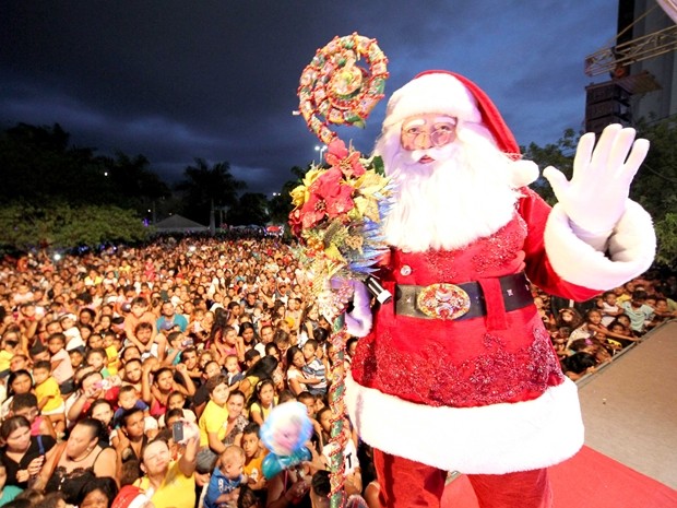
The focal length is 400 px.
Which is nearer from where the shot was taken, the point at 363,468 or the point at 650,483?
the point at 650,483

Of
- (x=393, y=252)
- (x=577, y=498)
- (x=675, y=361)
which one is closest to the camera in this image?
(x=393, y=252)

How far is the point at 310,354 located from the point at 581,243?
13.8ft

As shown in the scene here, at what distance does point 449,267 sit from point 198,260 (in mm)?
14326

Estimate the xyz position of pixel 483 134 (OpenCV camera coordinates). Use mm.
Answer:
(623, -512, 1735)

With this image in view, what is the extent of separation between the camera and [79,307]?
24.5 feet

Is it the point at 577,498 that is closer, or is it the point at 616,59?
the point at 577,498

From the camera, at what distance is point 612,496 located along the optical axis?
7.45 ft

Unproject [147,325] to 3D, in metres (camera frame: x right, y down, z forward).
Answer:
(-2.72, 1.01, 5.75)

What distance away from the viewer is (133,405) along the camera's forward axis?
3688 millimetres

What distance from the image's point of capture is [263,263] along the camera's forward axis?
14.2 metres

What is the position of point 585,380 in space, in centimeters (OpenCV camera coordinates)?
(238, 122, 388)

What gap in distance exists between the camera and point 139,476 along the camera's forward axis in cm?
302

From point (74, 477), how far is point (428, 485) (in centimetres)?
250

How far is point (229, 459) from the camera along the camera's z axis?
296 cm

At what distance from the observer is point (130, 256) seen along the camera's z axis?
49.6 ft

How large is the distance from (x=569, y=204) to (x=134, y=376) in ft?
14.5

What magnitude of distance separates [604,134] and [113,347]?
18.7 ft

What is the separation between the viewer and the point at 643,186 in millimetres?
10508

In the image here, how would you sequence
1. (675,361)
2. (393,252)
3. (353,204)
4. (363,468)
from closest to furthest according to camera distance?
(353,204) < (393,252) < (363,468) < (675,361)

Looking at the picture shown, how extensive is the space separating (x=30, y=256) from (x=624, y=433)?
55.1ft

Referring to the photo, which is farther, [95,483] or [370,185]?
[95,483]

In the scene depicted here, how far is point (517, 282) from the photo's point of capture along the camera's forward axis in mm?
1547
